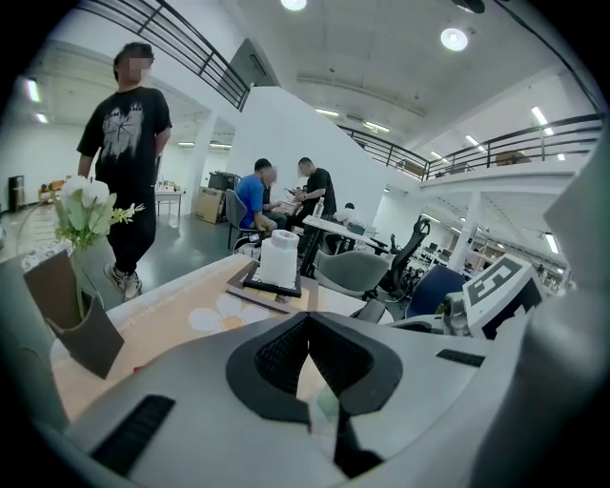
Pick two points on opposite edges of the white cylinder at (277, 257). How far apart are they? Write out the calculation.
Physical span ≈ 8.7 cm
Endpoints: (261, 257), (295, 259)
Apparent span = √((295 − 261)² + (259 − 257)²) = 34 px
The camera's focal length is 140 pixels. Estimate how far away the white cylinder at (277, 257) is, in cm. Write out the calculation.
Depth = focal length × physical span ÷ apparent span = 140 × 8.7 ÷ 34 = 35.8 cm
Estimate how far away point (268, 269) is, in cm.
35.4
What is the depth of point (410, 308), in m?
0.86
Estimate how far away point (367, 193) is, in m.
2.84
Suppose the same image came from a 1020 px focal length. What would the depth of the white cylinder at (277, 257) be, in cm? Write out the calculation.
Depth = focal length × physical span ÷ apparent span = 1020 × 8.7 ÷ 34 = 261.0 cm
